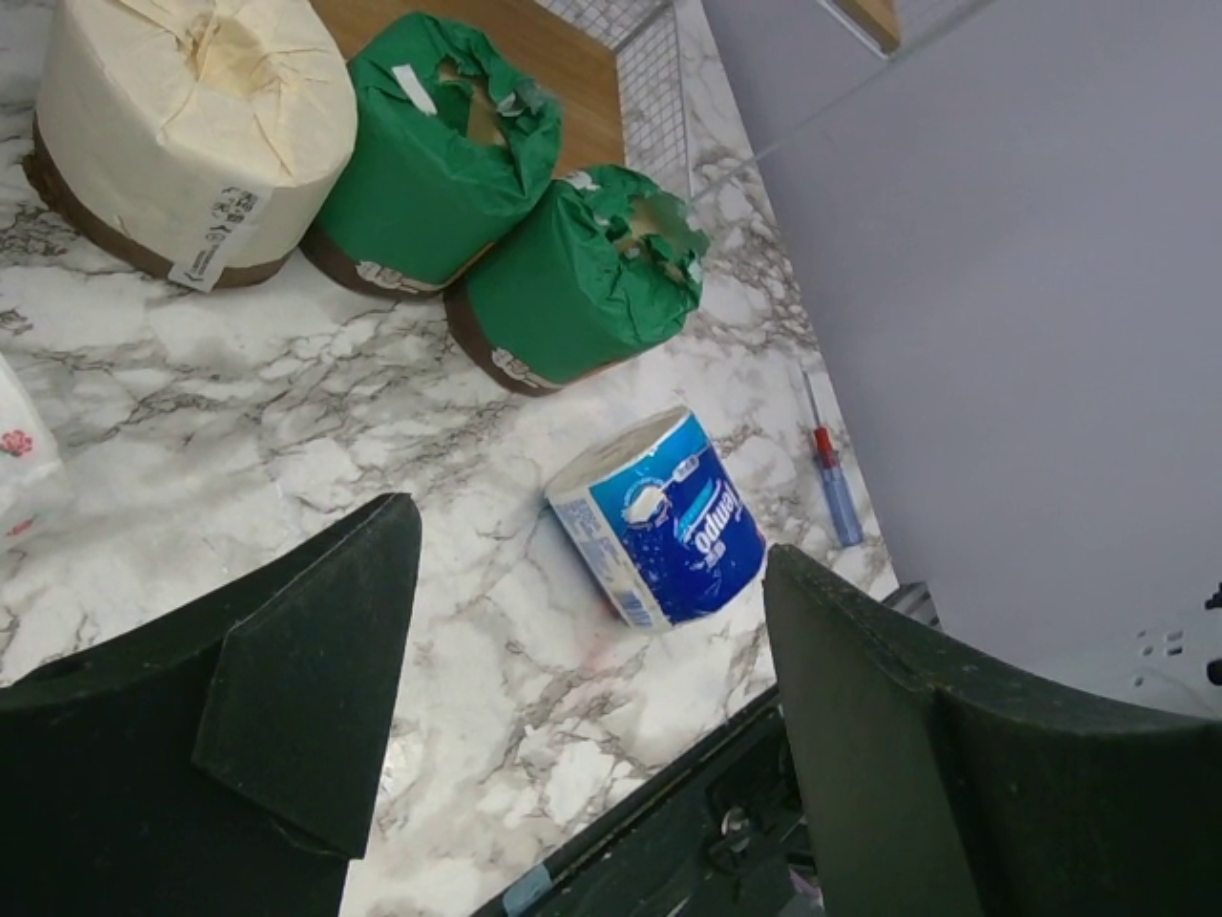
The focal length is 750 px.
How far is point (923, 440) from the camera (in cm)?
77.8
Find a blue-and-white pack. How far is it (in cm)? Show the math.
Pixel: (652, 507)
Edges: (613, 441), (709, 613)
Span in pixels = √((709 − 613)² + (613 − 441)²) = 197 px
Actual span ≈ 12.2 cm
Distance from the camera = focal length × actual span / span in pixels = 750 × 12.2 / 197 = 46.4 cm
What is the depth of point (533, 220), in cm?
42.1
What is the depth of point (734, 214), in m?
0.76
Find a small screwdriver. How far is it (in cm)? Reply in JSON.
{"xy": [837, 495], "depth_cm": 73.7}
